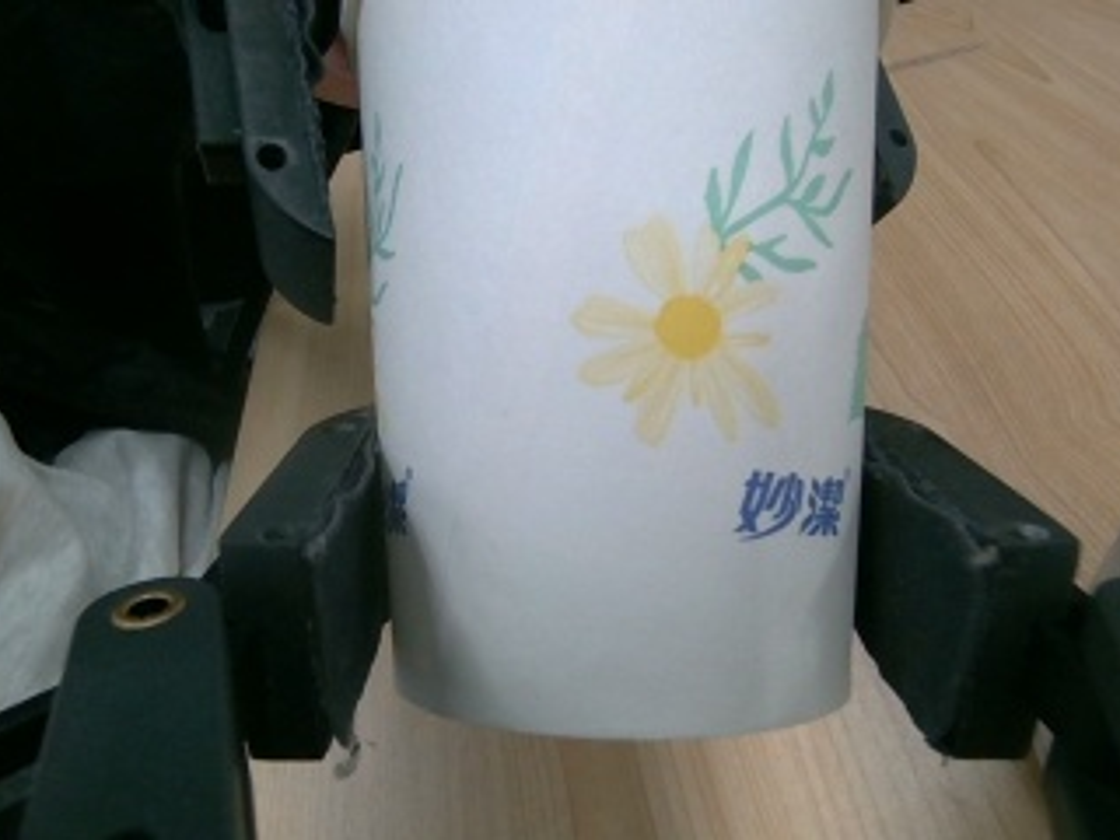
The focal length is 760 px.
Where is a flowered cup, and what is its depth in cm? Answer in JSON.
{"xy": [617, 148], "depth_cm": 6.6}
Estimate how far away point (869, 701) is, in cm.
19.5
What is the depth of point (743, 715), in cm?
7.3
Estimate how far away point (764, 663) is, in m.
0.073
